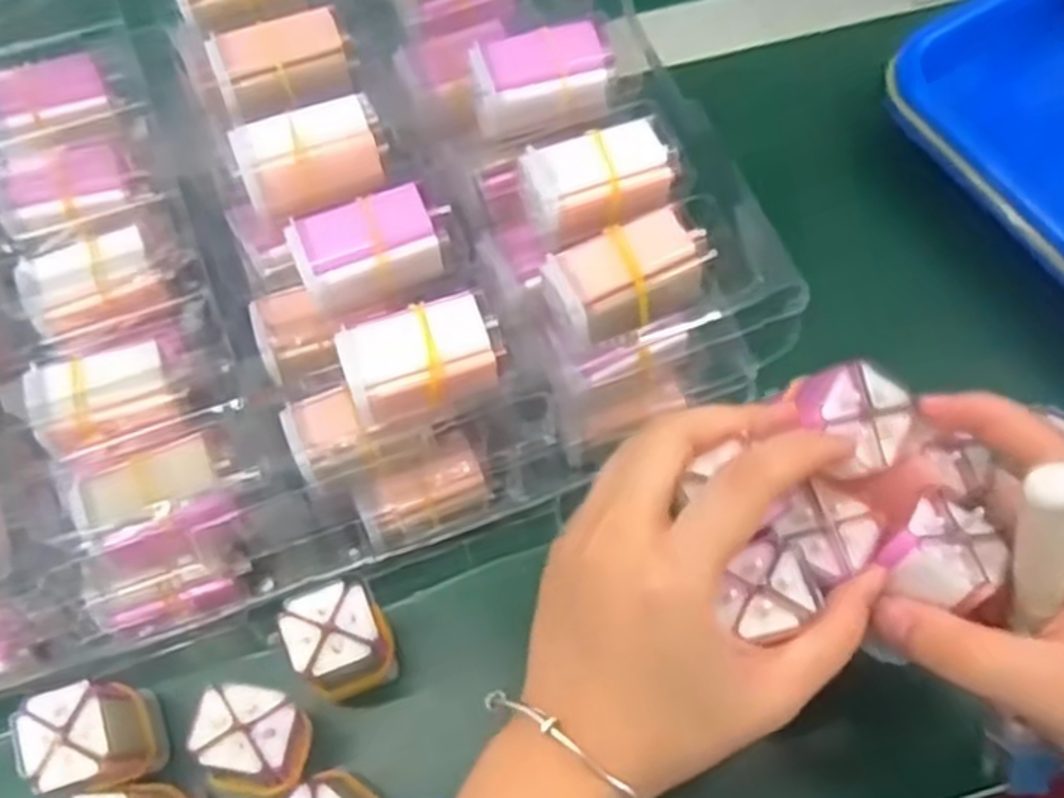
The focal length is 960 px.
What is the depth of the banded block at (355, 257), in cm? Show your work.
Opposite edges: (299, 277), (438, 227)
Actual span ≈ 5.9 cm
Apparent span = sqrt((438 - 299)^2 + (277 - 227)^2) = 148 px
Depth = focal length * actual span / apparent span = 960 * 5.9 / 148 = 38.3 cm
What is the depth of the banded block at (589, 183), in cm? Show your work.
Opposite edges: (523, 205), (672, 156)
Actual span ≈ 6.3 cm
Apparent span = sqrt((672 - 523)^2 + (205 - 156)^2) = 157 px
Depth = focal length * actual span / apparent span = 960 * 6.3 / 157 = 38.5 cm
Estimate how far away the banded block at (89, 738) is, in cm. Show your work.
Opposite edges: (11, 739), (168, 739)
Actual span ≈ 6.0 cm
Apparent span = 168 - 11 = 157 px
Depth = focal length * actual span / apparent span = 960 * 6.0 / 157 = 36.7 cm
